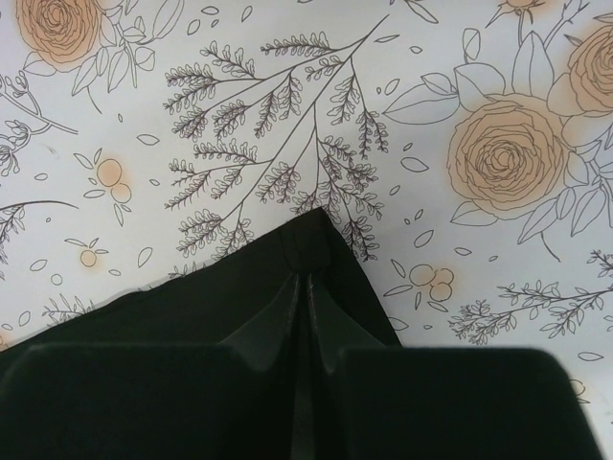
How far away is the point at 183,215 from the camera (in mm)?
158

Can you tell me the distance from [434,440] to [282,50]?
0.449 ft

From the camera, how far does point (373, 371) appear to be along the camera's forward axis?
3.3cm

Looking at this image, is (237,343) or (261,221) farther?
(261,221)

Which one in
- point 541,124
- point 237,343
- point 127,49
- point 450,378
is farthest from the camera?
point 127,49

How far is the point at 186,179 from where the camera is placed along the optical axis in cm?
15.4

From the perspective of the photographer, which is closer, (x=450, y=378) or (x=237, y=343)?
(x=450, y=378)

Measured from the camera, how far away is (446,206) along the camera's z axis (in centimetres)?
13.7

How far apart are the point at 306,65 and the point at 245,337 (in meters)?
0.099

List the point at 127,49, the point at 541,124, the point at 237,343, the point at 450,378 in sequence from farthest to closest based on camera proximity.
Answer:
the point at 127,49 > the point at 541,124 > the point at 237,343 > the point at 450,378

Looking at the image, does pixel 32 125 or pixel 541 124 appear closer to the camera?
pixel 541 124

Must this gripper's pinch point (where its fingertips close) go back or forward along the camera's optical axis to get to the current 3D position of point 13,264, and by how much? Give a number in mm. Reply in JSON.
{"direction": "forward", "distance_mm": 31}

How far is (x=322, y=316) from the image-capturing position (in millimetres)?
100

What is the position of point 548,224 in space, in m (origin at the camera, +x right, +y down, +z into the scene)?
(0.085, -0.003, 0.132)

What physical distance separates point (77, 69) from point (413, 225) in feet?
0.491

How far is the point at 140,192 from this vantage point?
15.9 cm

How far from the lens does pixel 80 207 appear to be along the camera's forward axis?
16.7 centimetres

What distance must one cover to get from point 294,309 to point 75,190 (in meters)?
0.122

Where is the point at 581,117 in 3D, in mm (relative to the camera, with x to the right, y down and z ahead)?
(91, -39, 123)

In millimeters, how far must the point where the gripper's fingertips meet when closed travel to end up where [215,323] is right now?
48

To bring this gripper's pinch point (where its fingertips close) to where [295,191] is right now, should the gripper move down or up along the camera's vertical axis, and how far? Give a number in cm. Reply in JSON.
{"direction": "up", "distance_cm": 3.6}

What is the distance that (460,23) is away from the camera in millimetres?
124

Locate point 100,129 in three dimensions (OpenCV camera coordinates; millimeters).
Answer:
(-87, -44, 157)

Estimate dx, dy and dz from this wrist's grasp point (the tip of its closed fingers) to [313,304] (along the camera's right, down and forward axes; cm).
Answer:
(0.3, 0.1, -4.0)

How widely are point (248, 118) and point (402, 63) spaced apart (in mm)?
59

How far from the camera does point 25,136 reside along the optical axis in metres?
0.164
